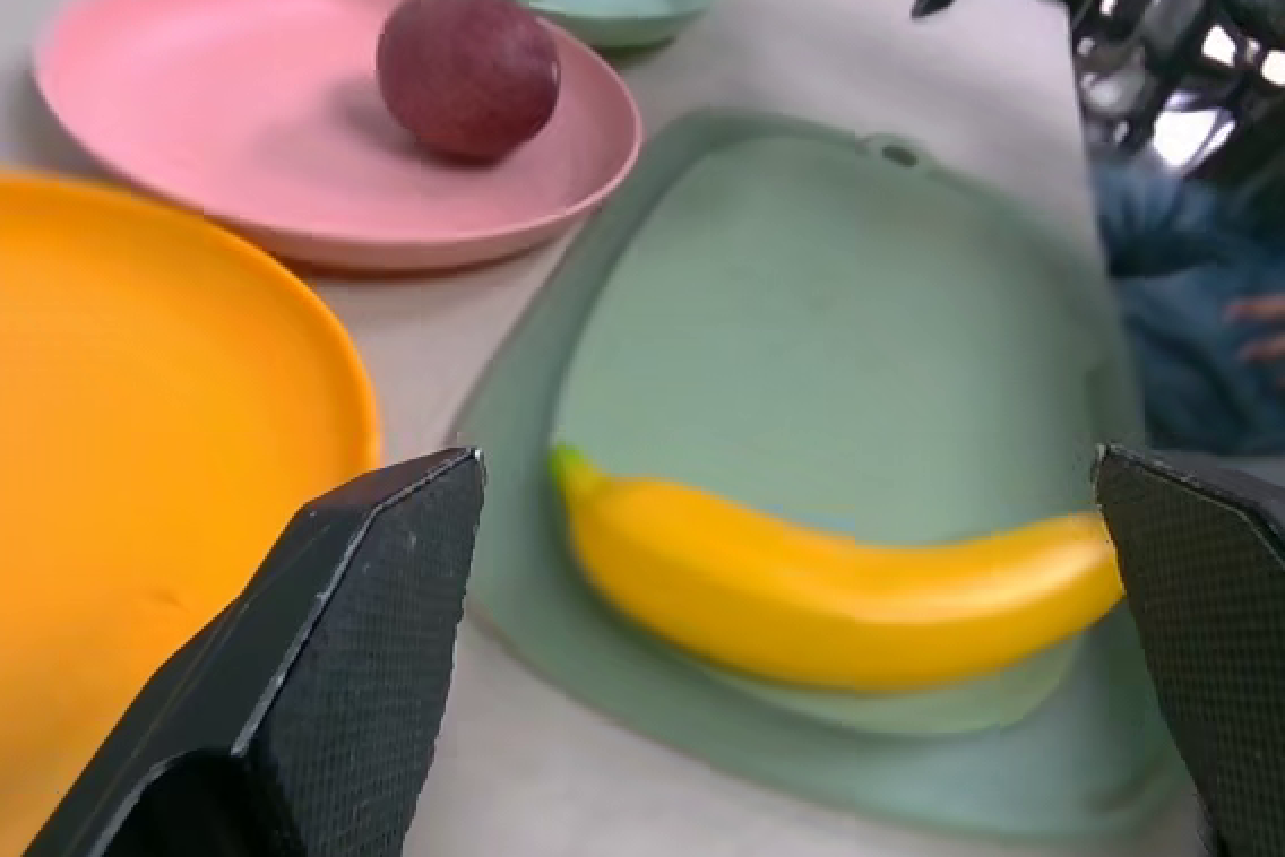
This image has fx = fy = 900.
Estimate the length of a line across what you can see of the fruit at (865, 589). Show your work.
Real size ≈ 12.8 cm
Endpoints: (574, 552), (1097, 619)
Size in pixels = √((1097 − 574)² + (619 − 552)²) = 527 px
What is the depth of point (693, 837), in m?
0.182
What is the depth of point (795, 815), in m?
0.192
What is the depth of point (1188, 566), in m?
0.082
